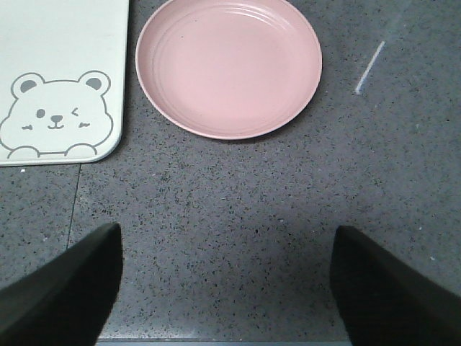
Input: How far does the camera sit from the pink plate at (229, 68)? Report lengths in centimeters. Tell me briefly.
Output: It's 40.1 centimeters away.
